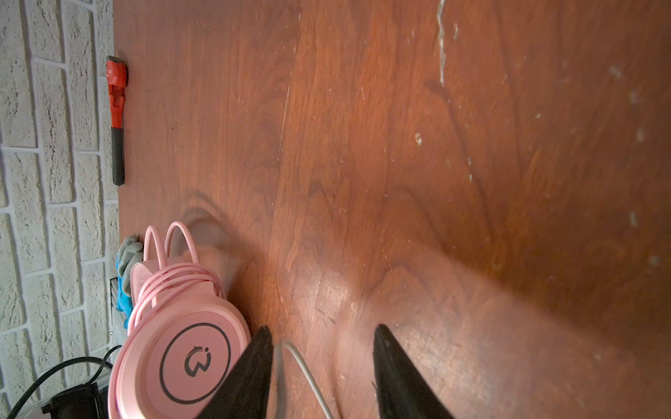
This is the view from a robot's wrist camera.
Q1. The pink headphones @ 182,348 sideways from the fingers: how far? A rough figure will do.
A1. 11cm left, roughly.

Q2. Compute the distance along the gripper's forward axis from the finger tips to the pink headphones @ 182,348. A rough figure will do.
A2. Approx. 6cm.

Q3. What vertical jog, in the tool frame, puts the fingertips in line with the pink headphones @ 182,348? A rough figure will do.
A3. Go 9cm down.

